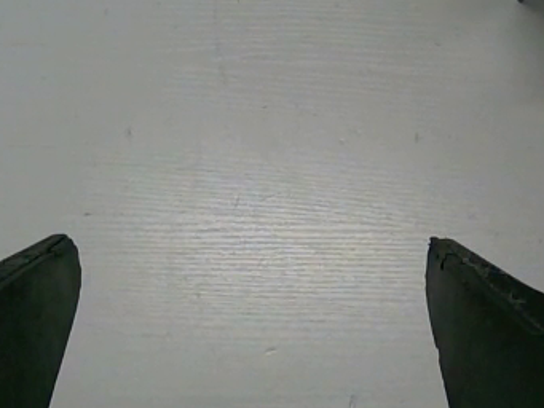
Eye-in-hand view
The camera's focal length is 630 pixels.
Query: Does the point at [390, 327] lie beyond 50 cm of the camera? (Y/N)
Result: N
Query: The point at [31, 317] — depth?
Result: 0.122 m
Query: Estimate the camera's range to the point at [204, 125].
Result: 0.361 m
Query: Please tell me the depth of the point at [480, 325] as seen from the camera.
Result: 0.109 m
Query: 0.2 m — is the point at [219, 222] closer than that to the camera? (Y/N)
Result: N
